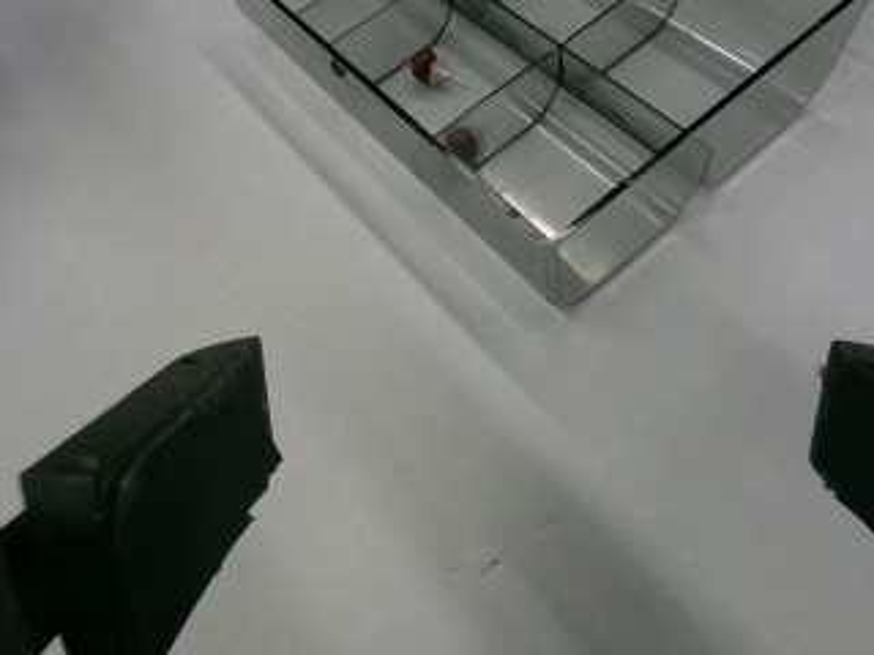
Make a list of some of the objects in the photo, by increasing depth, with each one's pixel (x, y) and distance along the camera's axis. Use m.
- small reddish-brown object: [462, 143], 0.197 m
- clear plastic compartment tray: [566, 135], 0.203 m
- small reddish-brown object: [424, 61], 0.213 m

